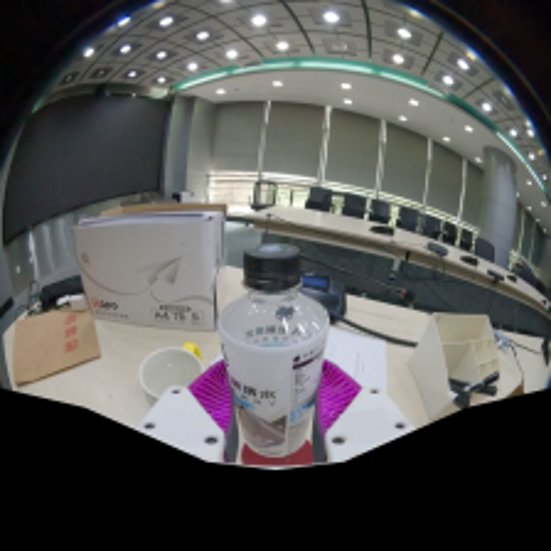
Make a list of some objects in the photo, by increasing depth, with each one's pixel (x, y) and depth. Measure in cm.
- white cup: [166, 367]; 23.5 cm
- white paper sheet: [360, 357]; 36.7 cm
- black electronic device: [330, 293]; 51.7 cm
- black electronic device: [439, 249]; 133.0 cm
- black office chair: [407, 217]; 367.1 cm
- black office chair: [431, 227]; 372.4 cm
- black office chair: [448, 229]; 383.9 cm
- black office chair: [380, 212]; 416.4 cm
- black office chair: [352, 205]; 420.4 cm
- black office chair: [318, 198]; 428.8 cm
- black office chair: [264, 195]; 456.0 cm

